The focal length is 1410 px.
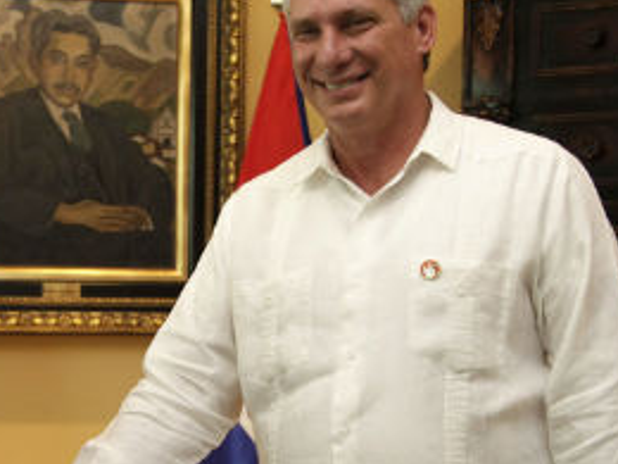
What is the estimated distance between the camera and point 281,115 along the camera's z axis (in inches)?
161

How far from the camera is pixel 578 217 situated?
79.7 inches

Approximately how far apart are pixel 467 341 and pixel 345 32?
501mm

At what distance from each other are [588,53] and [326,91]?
81.6 inches

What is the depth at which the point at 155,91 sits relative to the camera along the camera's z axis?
441 centimetres

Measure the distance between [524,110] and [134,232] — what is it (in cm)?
123

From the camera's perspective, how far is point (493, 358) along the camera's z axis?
1989 millimetres

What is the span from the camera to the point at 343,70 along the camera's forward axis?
2.12 m

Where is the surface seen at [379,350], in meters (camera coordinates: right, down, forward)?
(0.10, 0.17, 2.02)

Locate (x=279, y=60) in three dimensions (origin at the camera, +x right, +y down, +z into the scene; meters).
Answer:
(-0.09, -0.49, 4.11)

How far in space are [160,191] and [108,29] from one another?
52 cm

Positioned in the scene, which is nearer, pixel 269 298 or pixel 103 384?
pixel 269 298

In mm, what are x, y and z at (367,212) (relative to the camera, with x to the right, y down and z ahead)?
(86, -27, 2108)

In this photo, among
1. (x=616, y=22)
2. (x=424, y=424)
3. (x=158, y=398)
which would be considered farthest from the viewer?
(x=616, y=22)

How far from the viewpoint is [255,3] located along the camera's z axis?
4523 millimetres

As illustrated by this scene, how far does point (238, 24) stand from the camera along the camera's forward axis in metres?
4.44

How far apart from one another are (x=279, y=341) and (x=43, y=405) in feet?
7.77

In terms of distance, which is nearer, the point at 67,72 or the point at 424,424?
the point at 424,424

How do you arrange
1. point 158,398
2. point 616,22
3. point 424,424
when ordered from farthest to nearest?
point 616,22 > point 158,398 > point 424,424

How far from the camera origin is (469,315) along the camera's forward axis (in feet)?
6.55

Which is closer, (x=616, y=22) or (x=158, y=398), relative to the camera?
(x=158, y=398)

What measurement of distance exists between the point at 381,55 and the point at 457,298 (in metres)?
0.39

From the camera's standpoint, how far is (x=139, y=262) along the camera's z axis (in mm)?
4365
